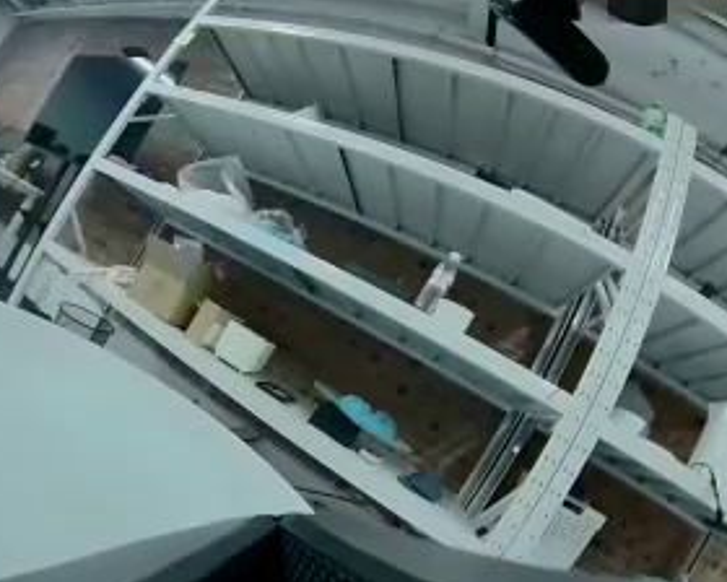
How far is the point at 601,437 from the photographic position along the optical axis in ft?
2.863

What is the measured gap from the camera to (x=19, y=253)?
188.2 cm

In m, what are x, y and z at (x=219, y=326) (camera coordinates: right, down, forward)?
(-0.439, 0.108, 1.140)

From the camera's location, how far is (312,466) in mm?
1465

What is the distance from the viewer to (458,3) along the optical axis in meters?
1.960

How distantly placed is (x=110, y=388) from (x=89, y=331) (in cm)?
107.8

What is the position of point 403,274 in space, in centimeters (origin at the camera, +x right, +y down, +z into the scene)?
(16.9, -7.0, 167.0)

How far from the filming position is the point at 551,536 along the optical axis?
1041mm

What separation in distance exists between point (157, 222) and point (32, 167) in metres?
1.324

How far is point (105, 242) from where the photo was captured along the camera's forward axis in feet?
6.282

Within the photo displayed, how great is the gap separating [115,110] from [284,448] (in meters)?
1.857

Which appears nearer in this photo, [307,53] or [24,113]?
[307,53]

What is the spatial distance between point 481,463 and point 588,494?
468 millimetres

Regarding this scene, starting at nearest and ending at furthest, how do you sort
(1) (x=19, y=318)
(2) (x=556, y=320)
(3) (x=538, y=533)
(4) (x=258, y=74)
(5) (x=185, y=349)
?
1. (1) (x=19, y=318)
2. (3) (x=538, y=533)
3. (5) (x=185, y=349)
4. (2) (x=556, y=320)
5. (4) (x=258, y=74)

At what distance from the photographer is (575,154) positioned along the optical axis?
4.265 ft

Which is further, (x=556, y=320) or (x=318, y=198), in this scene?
(x=318, y=198)

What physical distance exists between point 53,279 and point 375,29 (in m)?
2.370

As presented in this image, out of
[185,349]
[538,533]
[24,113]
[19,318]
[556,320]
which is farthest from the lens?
[24,113]

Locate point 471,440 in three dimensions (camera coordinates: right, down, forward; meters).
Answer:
(0.424, 0.556, 1.457)

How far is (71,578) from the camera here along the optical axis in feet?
0.172

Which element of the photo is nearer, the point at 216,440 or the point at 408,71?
the point at 216,440

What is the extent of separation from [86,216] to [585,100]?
9.038ft

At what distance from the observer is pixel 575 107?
1107 mm
